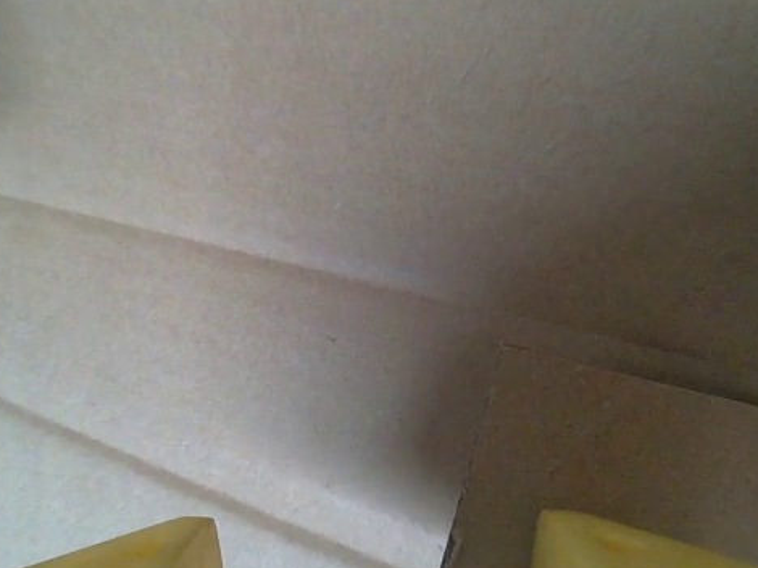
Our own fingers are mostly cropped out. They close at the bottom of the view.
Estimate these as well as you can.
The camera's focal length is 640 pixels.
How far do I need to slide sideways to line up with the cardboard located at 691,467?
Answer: 0.047 m to the right
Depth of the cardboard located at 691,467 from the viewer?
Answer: approximately 0.095 m
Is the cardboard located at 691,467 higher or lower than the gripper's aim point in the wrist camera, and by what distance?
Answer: 0.009 m up
